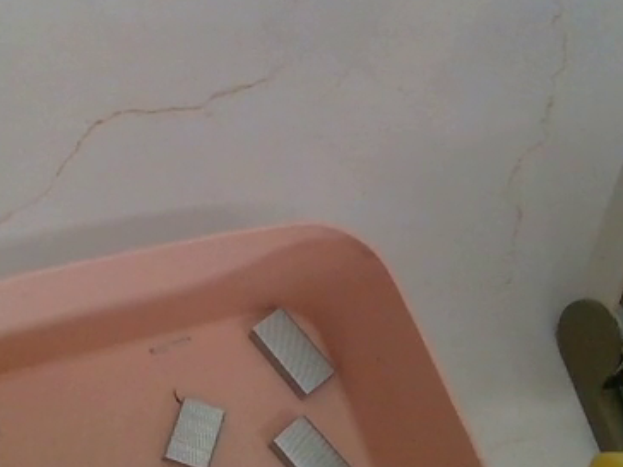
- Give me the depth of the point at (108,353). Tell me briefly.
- Its depth is about 18.9 centimetres.
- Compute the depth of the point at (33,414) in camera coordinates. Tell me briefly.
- Depth: 17.5 centimetres.
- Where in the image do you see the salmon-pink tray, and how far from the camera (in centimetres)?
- (420,344), 17.2 centimetres
